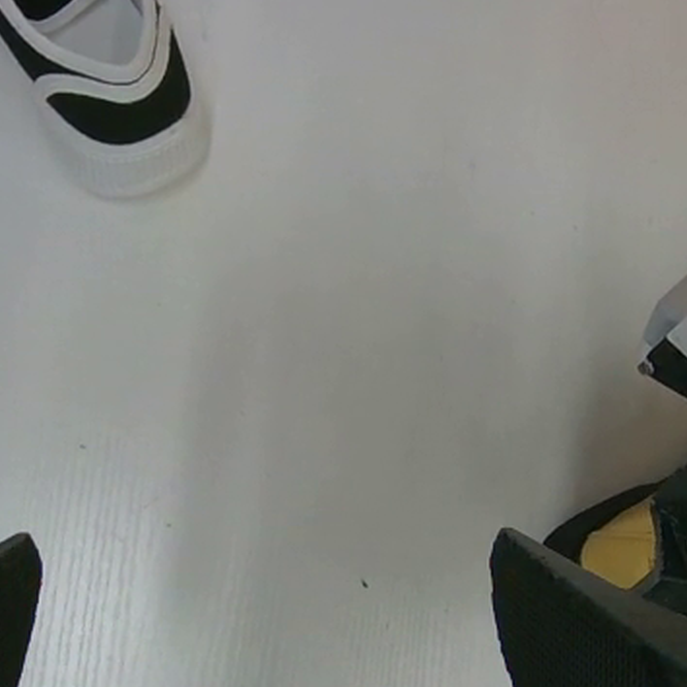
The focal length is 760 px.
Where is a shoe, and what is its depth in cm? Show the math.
Location: (94, 117)
Edges: (38, 100), (170, 26)
Apparent size = sqrt((170 - 38)**2 + (100 - 26)**2) = 151 px
Actual size ~ 7.0 cm
Distance from the camera = focal length * actual size / apparent size = 760 * 7.0 / 151 = 35.2 cm
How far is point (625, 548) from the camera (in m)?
0.363
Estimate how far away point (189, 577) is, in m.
0.387
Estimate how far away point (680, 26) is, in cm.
44.8
